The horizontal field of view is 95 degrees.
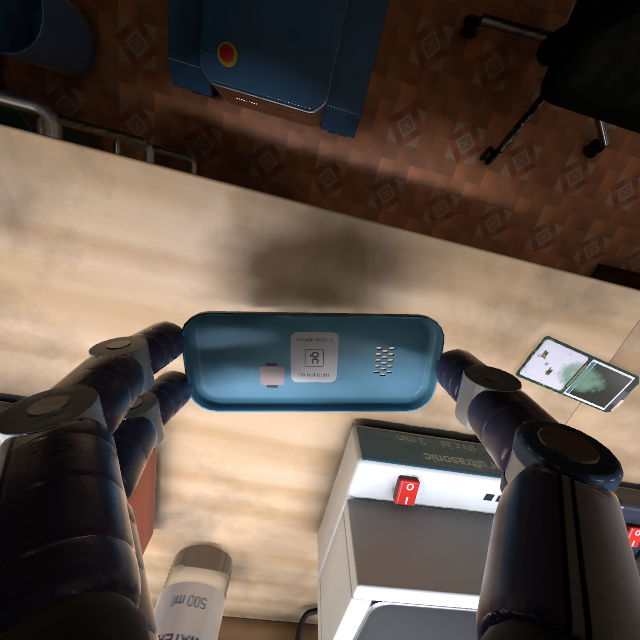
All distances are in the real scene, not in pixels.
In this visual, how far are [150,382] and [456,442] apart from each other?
0.26 m

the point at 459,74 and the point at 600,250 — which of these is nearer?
the point at 459,74

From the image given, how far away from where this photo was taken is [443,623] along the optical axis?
0.844 ft

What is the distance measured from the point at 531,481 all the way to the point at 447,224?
1213 mm

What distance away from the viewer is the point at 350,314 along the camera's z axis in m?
0.12

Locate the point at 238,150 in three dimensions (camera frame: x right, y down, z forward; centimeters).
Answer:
(-28.1, -58.4, 100.3)

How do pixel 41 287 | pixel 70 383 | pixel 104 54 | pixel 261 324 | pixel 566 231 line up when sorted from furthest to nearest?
pixel 566 231 > pixel 104 54 > pixel 41 287 > pixel 261 324 > pixel 70 383

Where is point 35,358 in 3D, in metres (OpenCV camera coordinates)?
(-0.226, 0.031, 0.231)

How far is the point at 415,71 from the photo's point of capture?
93.2cm

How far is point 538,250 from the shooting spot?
1166 mm

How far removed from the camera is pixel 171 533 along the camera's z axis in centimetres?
31.8

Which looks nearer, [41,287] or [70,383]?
[70,383]

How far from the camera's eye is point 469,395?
0.336 feet

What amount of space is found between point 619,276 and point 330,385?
1502mm

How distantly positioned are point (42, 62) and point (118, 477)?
1.25 metres

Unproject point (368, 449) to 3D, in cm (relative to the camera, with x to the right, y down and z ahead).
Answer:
(3.9, 10.4, 23.4)

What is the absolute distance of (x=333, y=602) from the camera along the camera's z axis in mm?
221

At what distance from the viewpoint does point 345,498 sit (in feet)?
0.79

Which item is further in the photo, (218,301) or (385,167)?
(385,167)

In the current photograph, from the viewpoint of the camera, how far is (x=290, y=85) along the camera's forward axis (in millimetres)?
722

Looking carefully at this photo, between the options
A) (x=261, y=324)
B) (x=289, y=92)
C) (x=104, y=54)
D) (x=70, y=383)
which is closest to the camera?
(x=70, y=383)

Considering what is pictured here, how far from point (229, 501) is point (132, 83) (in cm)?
123.3

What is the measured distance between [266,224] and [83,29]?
1.18m
